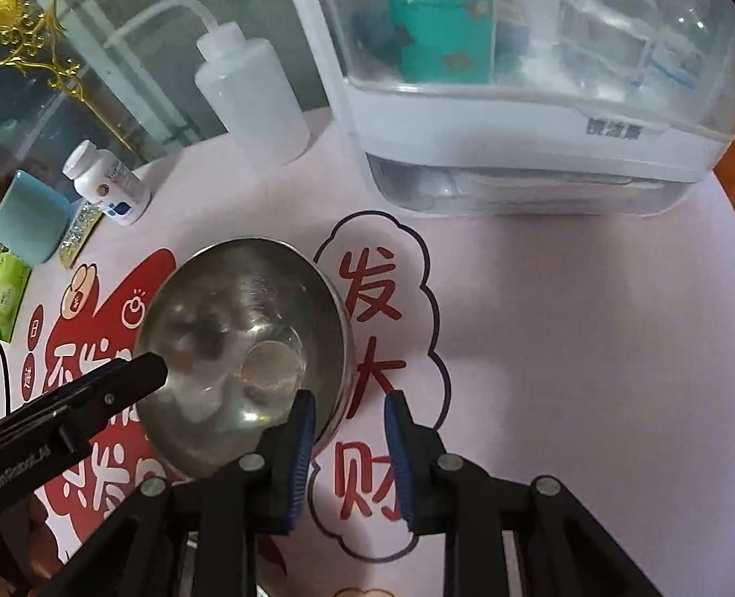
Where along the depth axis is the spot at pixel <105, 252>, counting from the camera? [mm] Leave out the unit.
274
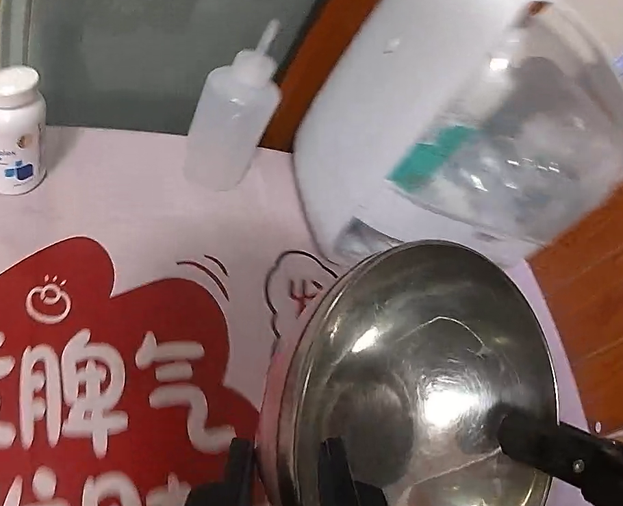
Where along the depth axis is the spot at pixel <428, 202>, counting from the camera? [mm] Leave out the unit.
313
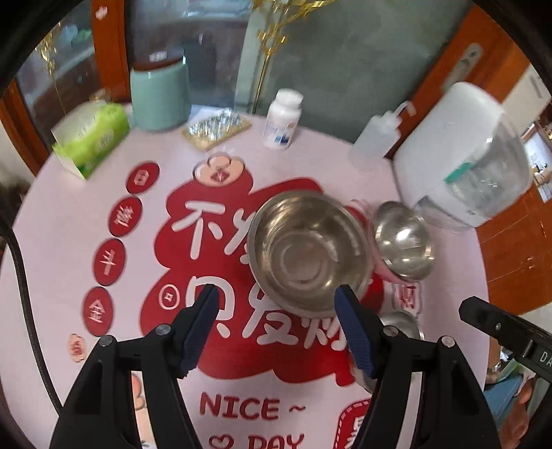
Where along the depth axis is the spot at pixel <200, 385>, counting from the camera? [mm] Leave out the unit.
183
